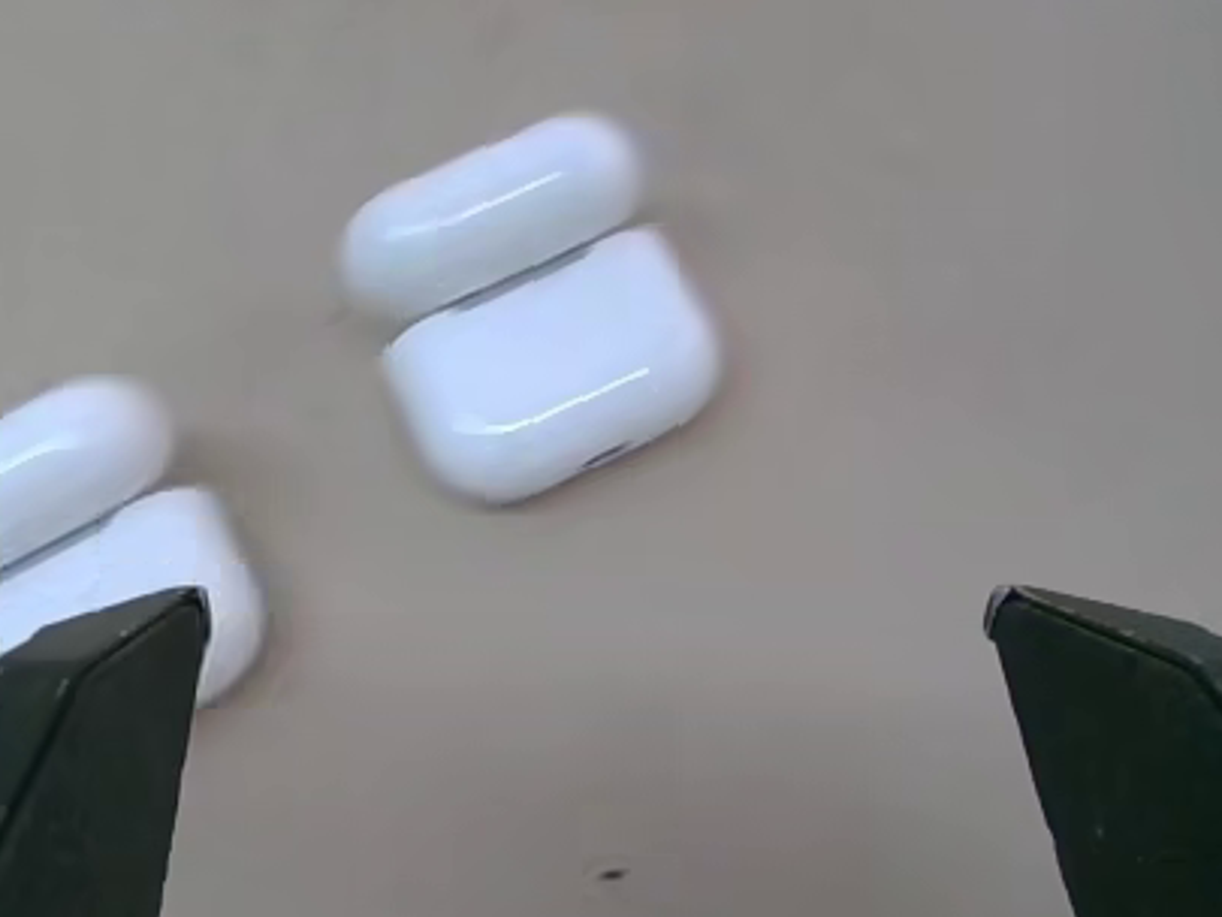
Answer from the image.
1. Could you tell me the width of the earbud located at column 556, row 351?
1.9 in
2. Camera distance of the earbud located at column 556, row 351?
7.2 in
